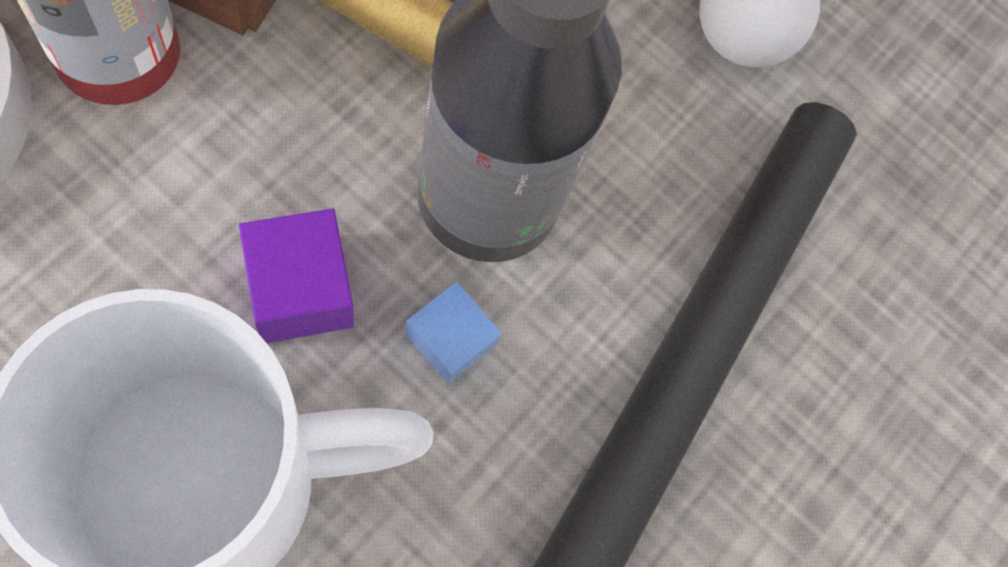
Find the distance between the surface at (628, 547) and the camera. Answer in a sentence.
The distance from the camera to the surface at (628, 547) is 33.4 cm.
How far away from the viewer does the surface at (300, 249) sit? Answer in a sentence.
The distance between the lens and the surface at (300, 249) is 34.5 cm.
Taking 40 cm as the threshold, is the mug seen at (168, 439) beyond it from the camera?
nope
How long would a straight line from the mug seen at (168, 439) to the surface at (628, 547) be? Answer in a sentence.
Measured point to point, the mug seen at (168, 439) and the surface at (628, 547) are 15.0 cm apart.
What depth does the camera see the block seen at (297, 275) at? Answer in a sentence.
The camera sees the block seen at (297, 275) at a depth of 34.2 cm.
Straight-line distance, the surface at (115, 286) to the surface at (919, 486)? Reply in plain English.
Straight-line distance, the surface at (115, 286) to the surface at (919, 486): 28.4 cm.
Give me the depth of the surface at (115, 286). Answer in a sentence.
The surface at (115, 286) sits 36.0 cm from the camera.
